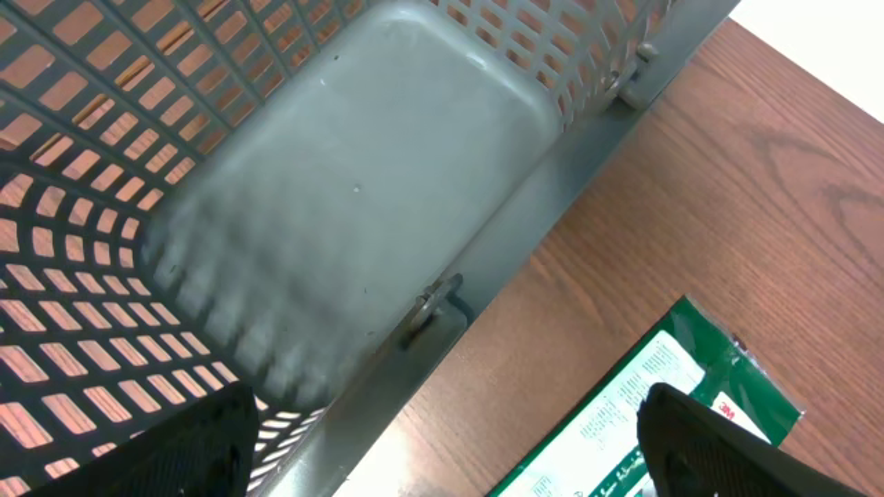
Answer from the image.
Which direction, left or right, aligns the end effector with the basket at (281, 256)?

left

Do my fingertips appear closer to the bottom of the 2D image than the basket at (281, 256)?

Yes.

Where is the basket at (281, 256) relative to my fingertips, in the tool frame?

Left by 14.6 cm, down by 10.9 cm, forward by 28.6 cm.

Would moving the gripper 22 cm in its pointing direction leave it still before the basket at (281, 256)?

Yes.

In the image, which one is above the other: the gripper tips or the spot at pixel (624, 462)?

The gripper tips.

